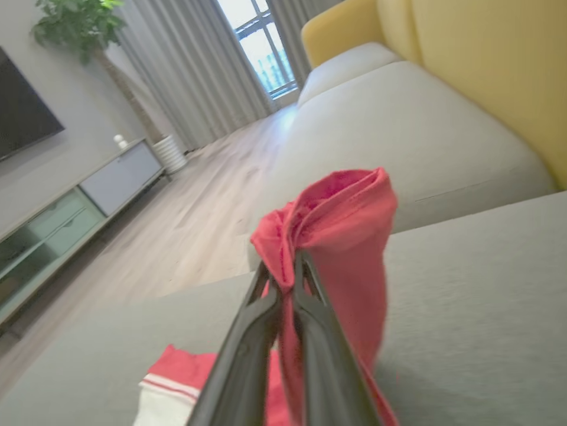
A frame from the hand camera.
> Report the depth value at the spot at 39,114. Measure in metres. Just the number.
2.30
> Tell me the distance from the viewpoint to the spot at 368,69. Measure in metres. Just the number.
1.37
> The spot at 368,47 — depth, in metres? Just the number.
1.92
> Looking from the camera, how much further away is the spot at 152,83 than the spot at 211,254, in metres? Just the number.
2.28
